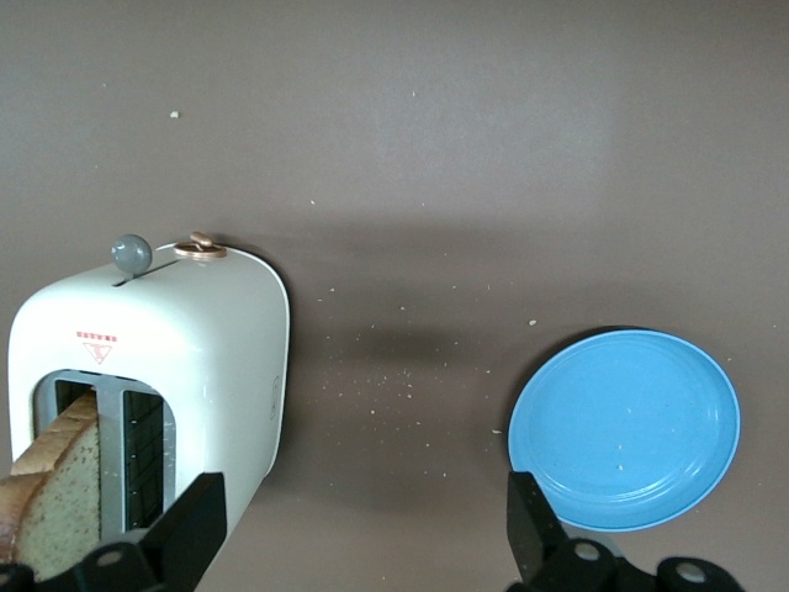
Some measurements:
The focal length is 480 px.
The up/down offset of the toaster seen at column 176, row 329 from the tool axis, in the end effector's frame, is 0.036 m up.
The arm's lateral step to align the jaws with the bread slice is 0.179 m to the left.
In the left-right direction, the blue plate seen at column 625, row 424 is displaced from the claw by 0.217 m to the right.
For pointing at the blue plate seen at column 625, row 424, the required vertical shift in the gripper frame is down.
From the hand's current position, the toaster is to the left.
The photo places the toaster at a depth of 0.271 m.
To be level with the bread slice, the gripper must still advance 0.089 m.
